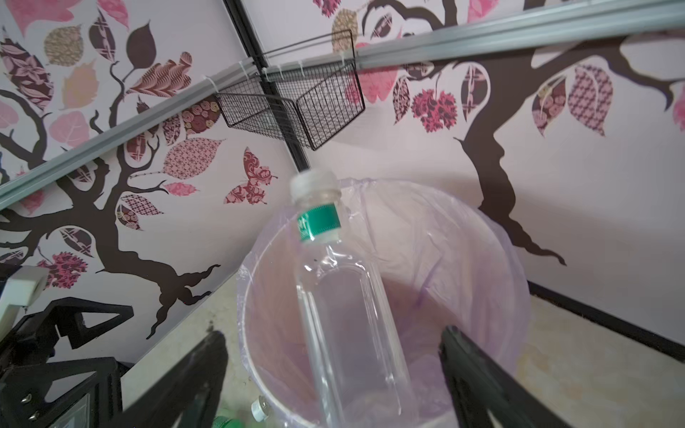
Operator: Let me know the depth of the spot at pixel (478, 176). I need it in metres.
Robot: 0.446 metres
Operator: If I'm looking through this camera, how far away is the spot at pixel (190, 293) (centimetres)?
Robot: 72.8 centimetres
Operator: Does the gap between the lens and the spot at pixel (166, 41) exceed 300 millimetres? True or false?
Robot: True
